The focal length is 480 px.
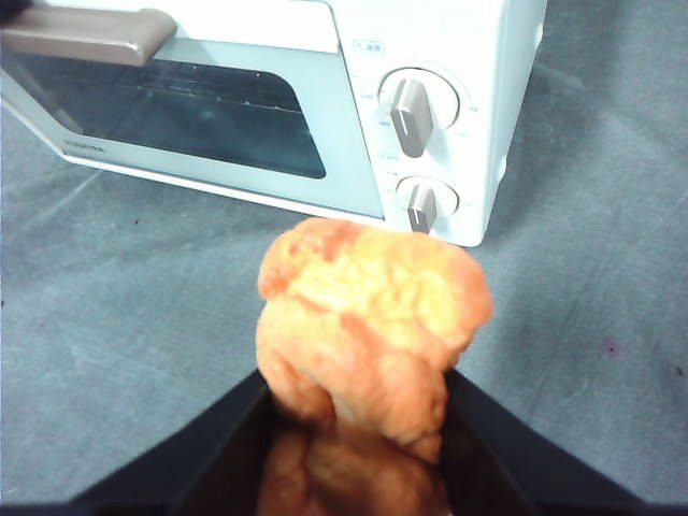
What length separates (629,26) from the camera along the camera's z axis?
0.420m

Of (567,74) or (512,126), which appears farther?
(567,74)

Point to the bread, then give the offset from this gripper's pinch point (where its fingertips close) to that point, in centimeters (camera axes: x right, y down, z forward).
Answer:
[371, 323], offset (0.3, -1.7, -3.3)

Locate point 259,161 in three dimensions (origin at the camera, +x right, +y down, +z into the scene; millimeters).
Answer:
(-62, -64, 325)

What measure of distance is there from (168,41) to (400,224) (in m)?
0.170

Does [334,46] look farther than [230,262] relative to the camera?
No

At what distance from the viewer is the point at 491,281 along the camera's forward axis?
1.096 ft

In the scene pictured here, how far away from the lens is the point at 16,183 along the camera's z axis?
1.540 ft

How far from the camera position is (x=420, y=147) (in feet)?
0.712

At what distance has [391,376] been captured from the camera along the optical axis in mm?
85

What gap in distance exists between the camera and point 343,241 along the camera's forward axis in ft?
0.317

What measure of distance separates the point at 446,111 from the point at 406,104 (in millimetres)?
25

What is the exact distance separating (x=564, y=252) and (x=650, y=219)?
6.3 cm

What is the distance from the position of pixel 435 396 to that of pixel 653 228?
0.308 m

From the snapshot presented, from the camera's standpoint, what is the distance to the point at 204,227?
1.319 ft

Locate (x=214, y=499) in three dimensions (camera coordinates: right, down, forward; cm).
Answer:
(-2.2, 3.9, 7.9)

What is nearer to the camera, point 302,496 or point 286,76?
point 302,496

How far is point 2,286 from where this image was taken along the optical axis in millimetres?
411
